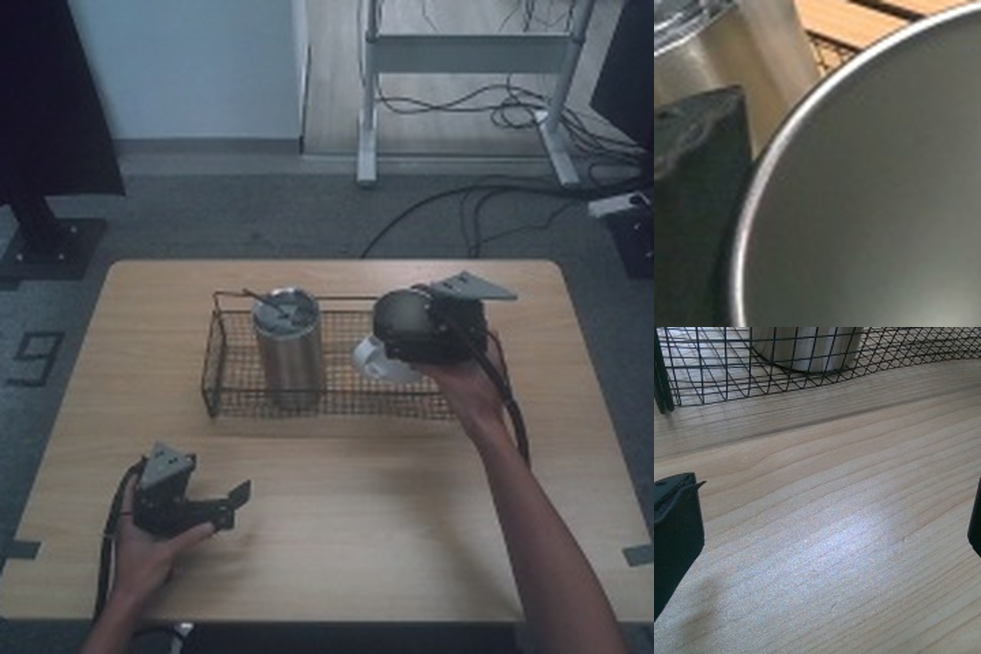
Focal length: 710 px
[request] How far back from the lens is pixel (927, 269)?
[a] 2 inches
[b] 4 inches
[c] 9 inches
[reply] b
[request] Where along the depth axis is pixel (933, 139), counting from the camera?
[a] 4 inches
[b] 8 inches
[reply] a
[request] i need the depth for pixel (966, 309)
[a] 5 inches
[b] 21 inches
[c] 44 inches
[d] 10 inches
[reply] a
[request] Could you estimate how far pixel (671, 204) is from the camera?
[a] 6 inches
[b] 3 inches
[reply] b
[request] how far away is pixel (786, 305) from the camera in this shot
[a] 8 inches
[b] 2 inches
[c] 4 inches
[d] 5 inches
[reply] c
